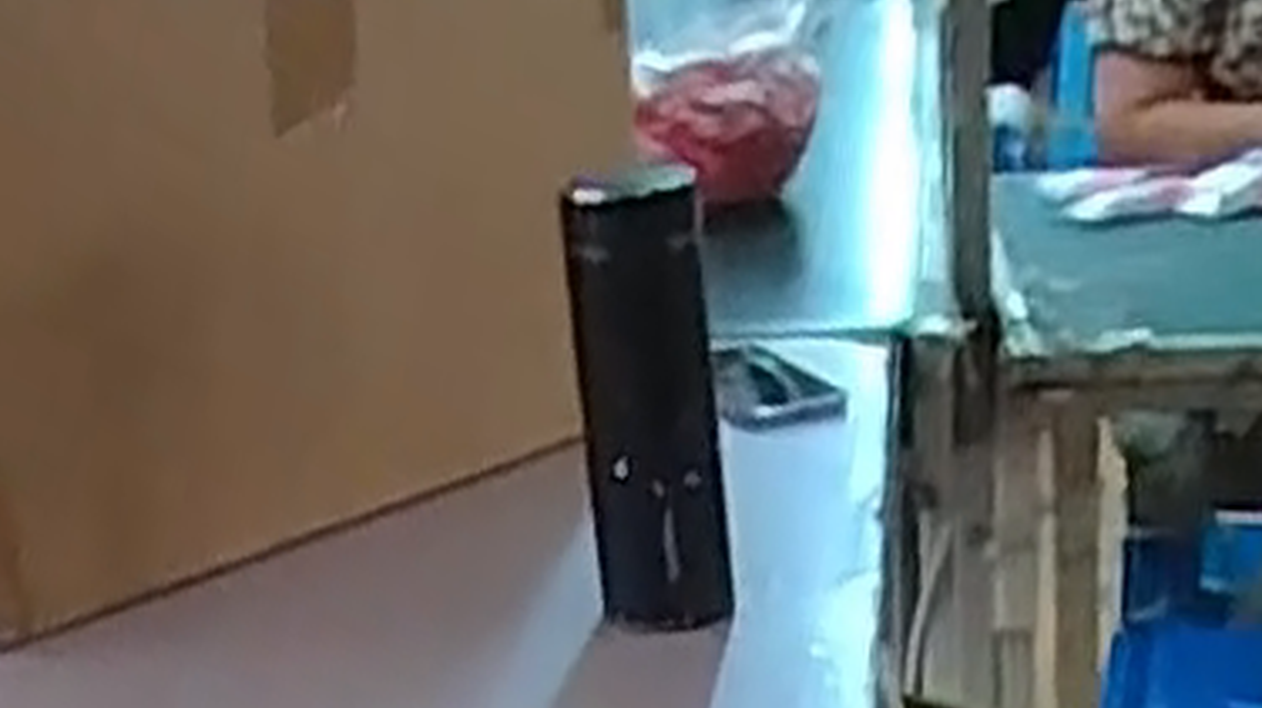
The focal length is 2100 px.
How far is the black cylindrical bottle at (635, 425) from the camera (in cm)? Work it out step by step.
Edges: (623, 171), (670, 630)
Physical size ≈ 22.2 cm
Size in the image = sqrt((670 - 623)^2 + (630 - 171)^2) = 461 px
Depth = focal length * physical size / size in the image = 2100 * 22.2 / 461 = 101.1 cm
